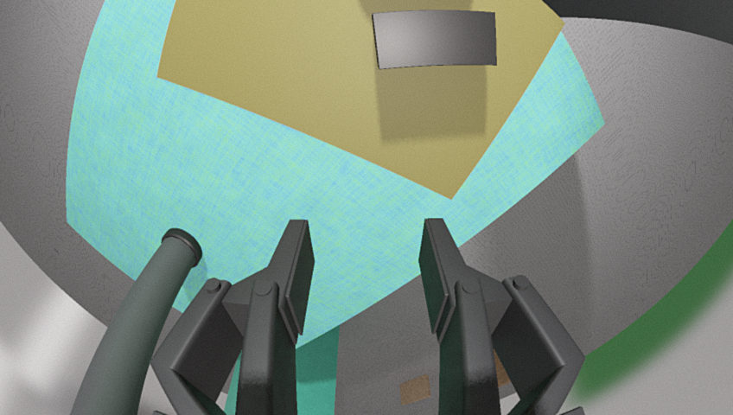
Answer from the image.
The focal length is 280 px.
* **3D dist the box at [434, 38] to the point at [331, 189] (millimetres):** 246
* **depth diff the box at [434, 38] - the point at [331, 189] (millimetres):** -151
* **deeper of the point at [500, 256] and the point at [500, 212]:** point at [500, 256]
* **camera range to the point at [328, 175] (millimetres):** 390
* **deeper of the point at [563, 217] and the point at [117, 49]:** point at [563, 217]
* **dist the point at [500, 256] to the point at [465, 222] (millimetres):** 1316
